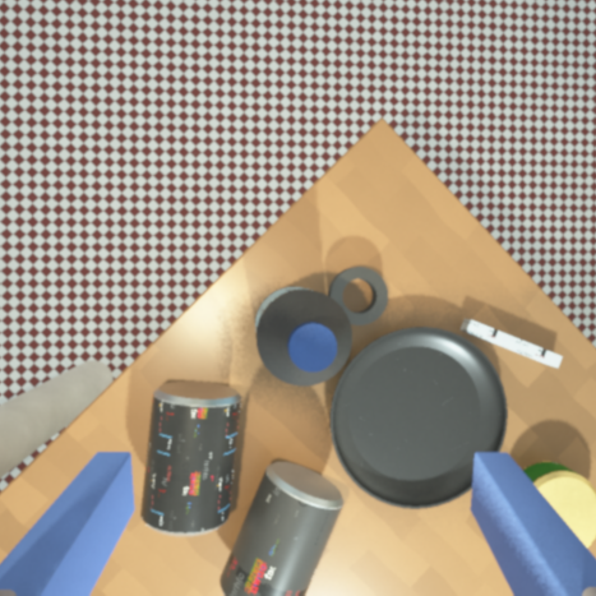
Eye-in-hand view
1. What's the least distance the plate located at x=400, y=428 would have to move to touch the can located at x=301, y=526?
About 15 mm
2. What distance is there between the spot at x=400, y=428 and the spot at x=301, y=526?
About 135 mm
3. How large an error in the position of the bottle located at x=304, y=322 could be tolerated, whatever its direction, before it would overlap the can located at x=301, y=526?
About 89 mm
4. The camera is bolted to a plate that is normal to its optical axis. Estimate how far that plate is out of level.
About 5°
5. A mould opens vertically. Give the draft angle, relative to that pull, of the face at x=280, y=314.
About 32°
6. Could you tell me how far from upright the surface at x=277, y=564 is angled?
About 83°
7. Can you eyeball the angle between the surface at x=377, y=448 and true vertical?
About 90°
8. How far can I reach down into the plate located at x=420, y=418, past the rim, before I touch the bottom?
About 16 mm
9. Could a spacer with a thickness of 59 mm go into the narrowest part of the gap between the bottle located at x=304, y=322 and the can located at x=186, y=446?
No
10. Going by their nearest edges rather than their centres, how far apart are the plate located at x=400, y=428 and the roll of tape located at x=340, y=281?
About 16 mm
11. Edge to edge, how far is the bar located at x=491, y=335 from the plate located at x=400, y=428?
About 7 mm
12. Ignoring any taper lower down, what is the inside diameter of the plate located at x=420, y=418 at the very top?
About 166 mm
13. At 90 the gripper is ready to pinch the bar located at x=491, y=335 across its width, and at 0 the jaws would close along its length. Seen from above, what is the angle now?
About 21°
